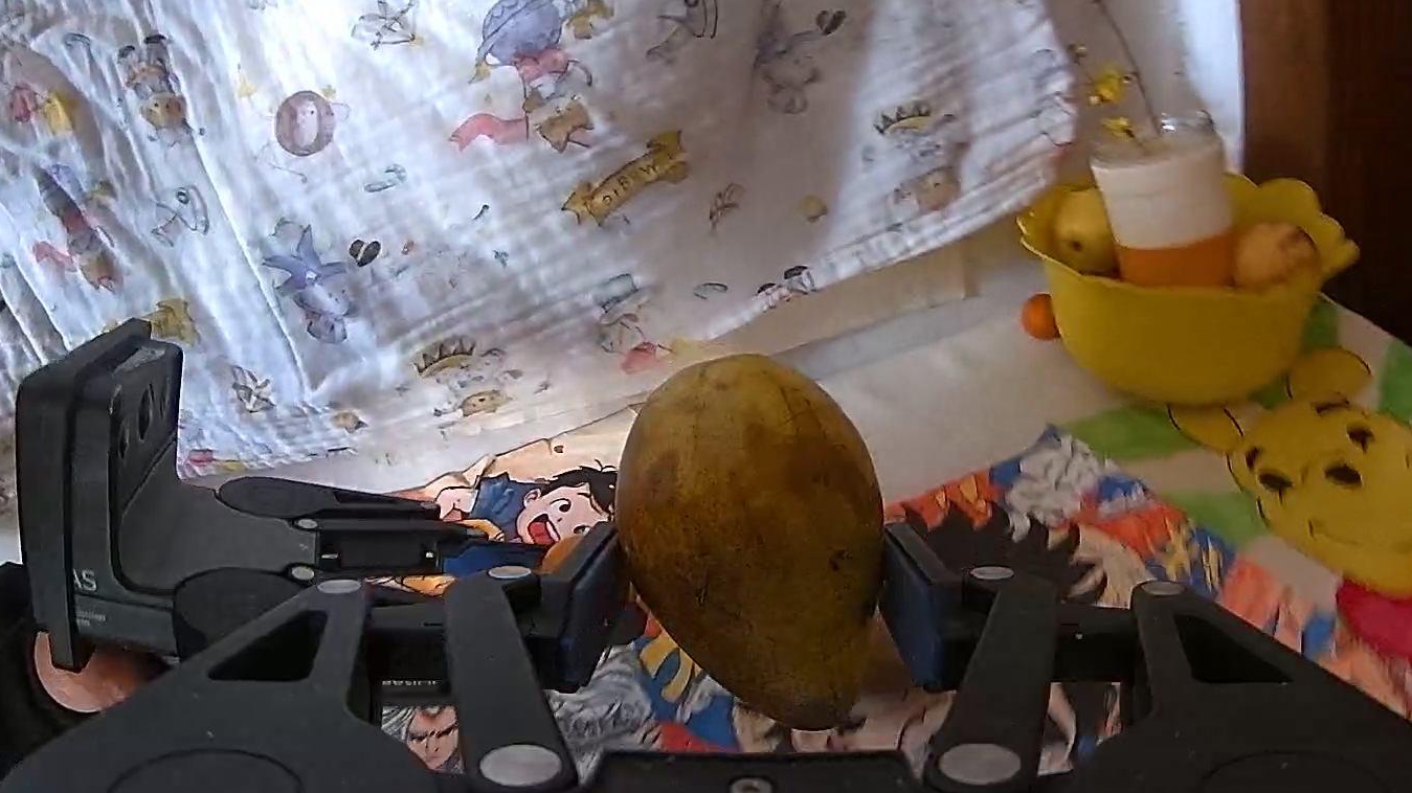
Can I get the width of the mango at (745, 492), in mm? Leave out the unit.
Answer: 45
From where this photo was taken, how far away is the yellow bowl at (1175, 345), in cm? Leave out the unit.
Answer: 38.9
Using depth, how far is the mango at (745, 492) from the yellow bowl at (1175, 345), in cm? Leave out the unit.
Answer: 35.6
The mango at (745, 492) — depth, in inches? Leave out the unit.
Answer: 4.8
